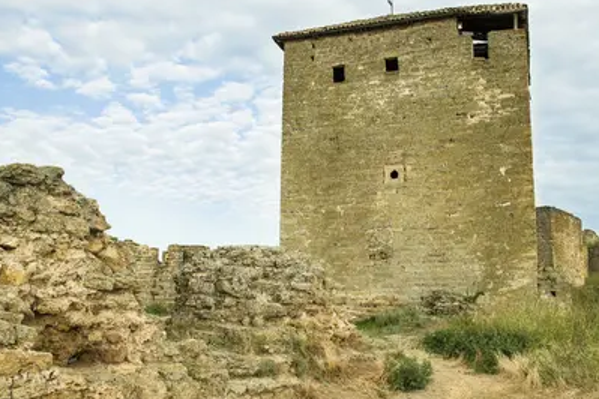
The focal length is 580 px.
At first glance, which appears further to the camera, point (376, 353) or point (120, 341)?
point (376, 353)

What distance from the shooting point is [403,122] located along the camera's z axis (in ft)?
47.5

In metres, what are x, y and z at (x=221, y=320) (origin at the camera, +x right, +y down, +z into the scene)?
(-0.85, 1.34, 6.56)

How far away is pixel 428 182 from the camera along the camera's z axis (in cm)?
1402

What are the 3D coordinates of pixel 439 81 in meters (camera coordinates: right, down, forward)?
(3.45, -2.91, 14.26)

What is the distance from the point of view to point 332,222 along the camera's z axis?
1477 centimetres

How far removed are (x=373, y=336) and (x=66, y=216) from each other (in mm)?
7617

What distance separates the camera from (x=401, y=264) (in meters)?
14.0

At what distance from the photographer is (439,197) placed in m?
13.9

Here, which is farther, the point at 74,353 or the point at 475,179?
the point at 475,179

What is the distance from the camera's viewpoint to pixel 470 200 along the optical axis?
13.6m

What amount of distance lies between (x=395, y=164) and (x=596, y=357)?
8082 millimetres

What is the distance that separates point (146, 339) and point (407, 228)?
1043cm

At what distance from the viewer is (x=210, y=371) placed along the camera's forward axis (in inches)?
183

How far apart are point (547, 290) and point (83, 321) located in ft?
41.8

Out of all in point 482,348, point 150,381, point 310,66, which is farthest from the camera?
point 310,66

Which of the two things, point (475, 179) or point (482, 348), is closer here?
point (482, 348)

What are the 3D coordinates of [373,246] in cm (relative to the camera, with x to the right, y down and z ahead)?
(182, 116, 1428)

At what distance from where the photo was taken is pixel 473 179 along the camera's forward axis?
13.6 metres

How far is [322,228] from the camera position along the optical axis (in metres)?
14.9

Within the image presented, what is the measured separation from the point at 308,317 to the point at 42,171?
3788mm

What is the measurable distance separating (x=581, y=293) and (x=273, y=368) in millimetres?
12947

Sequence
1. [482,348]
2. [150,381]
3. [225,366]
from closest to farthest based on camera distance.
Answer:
[150,381] → [225,366] → [482,348]
